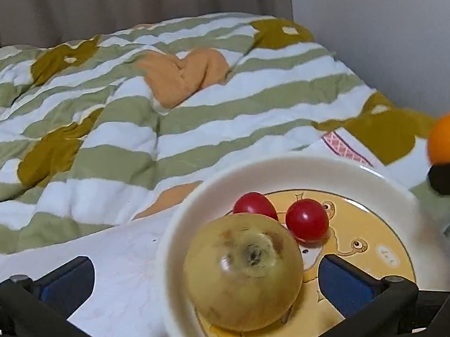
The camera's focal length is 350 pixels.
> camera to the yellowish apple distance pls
~7.0 inches
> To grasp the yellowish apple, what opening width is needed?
~2.7 inches
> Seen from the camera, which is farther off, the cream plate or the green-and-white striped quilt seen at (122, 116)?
the green-and-white striped quilt
